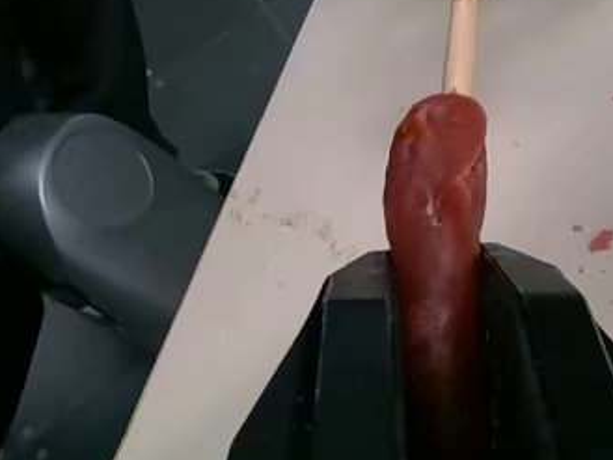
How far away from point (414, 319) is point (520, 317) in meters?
0.02

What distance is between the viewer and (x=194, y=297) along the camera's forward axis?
206mm

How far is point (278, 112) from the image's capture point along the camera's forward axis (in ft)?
0.79

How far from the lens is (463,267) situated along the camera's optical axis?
0.09 m

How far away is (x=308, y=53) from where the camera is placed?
0.838ft

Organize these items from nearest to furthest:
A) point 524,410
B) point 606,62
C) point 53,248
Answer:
1. point 524,410
2. point 606,62
3. point 53,248

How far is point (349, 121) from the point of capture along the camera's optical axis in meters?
0.24

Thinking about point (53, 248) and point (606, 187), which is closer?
point (606, 187)

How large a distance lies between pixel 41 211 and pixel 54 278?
0.05 m

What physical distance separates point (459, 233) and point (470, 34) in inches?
1.77

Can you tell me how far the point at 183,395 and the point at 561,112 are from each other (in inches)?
5.55

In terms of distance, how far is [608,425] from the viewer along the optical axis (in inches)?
2.34

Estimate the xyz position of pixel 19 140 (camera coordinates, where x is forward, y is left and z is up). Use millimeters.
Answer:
(396, 145, 46)

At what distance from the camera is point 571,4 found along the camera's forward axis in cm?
25.1

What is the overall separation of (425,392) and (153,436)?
0.398 feet

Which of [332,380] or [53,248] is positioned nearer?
[332,380]

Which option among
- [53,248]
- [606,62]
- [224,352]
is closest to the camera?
[224,352]

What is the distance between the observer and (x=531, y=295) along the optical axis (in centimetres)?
7.3

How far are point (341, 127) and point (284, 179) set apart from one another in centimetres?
2.6

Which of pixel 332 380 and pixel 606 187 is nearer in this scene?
pixel 332 380

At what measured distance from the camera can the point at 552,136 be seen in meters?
0.22

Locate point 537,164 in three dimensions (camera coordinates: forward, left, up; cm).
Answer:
(21.8, -7.0, 2.0)

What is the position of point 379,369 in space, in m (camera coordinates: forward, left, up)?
(0.066, -0.007, -0.012)
